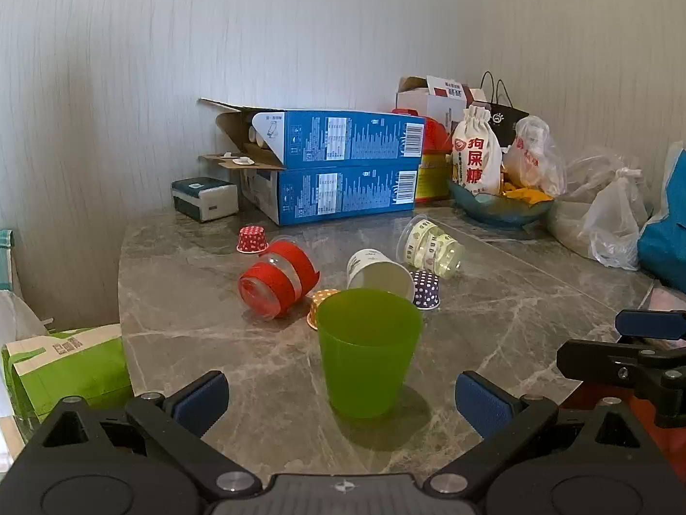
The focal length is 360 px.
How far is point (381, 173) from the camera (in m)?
0.681
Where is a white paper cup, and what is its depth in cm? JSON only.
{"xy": [369, 268], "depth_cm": 35.6}
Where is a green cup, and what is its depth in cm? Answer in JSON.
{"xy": [369, 329], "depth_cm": 27.7}
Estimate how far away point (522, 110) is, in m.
0.977
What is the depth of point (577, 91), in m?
0.791
